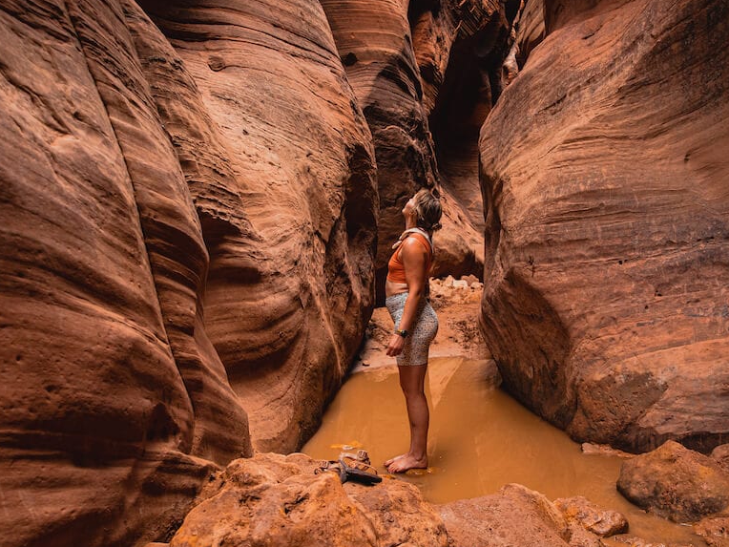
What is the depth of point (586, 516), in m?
2.365
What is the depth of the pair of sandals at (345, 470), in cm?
196.6
